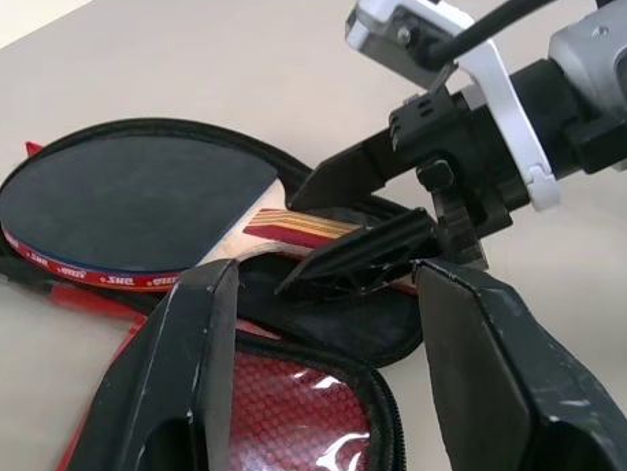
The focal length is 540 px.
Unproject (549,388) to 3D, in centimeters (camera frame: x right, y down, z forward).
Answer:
(2.8, 1.8, 6.6)

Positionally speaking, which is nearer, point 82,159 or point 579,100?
point 579,100

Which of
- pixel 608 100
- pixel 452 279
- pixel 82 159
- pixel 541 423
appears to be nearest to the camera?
pixel 541 423

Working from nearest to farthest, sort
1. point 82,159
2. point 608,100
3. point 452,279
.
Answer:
1. point 452,279
2. point 608,100
3. point 82,159

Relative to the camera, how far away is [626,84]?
0.647ft

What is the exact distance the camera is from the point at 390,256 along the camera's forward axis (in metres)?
0.226

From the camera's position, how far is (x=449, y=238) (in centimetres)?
20.7

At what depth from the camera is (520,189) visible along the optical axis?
214 millimetres

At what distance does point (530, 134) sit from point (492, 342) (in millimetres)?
149

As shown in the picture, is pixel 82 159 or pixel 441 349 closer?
pixel 441 349

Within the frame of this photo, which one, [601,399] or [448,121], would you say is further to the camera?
[448,121]

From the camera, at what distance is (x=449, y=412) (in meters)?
0.086

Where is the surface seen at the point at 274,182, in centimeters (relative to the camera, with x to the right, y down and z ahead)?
(-2.3, -3.0, 30.8)

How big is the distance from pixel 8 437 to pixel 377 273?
167 mm

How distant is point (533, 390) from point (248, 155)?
283mm

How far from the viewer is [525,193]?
0.216 metres

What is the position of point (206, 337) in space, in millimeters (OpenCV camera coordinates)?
(-14, 13, 69)

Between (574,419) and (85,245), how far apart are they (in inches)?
9.44

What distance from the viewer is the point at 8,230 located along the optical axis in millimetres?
266

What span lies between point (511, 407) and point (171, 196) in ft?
0.826

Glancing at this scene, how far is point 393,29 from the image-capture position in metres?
0.193

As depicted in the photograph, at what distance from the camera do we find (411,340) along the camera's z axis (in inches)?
9.62
